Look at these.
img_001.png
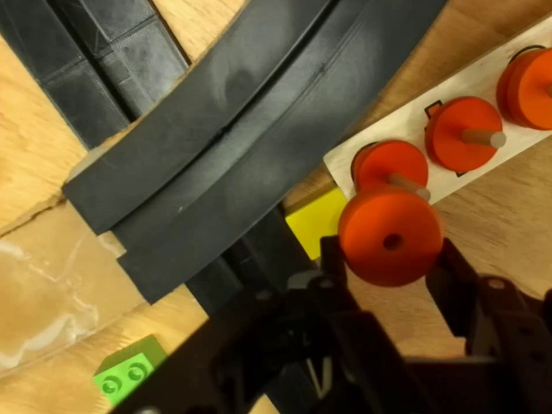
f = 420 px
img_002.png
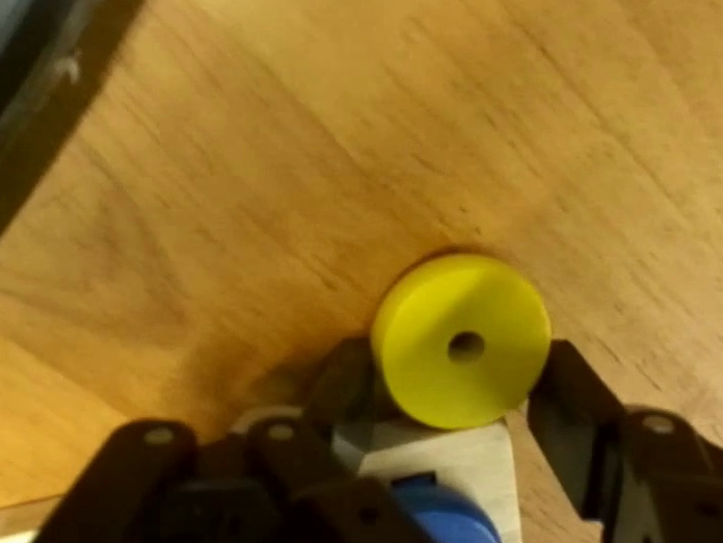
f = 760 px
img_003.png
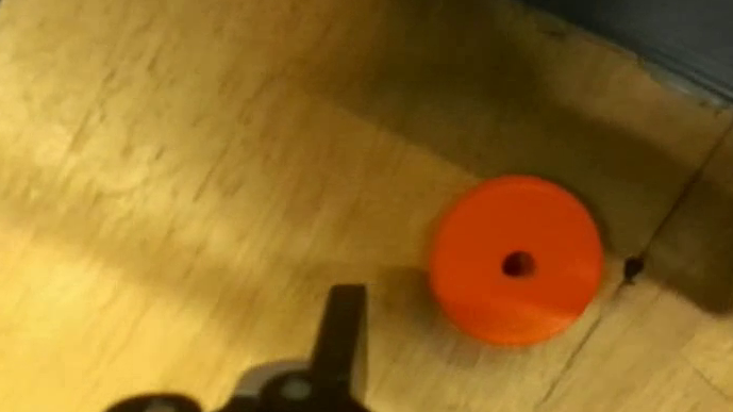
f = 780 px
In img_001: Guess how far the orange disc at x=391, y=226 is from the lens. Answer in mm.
152 mm
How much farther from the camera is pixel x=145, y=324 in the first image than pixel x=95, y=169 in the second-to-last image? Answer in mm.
105 mm
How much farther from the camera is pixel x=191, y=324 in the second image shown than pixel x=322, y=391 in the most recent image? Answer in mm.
43 mm
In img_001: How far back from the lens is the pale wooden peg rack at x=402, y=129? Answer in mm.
210 mm
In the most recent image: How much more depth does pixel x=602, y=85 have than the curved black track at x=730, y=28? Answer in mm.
35 mm
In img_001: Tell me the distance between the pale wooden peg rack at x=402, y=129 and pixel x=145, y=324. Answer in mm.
181 mm
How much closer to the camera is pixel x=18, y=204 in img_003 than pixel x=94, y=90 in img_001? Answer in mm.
34 mm
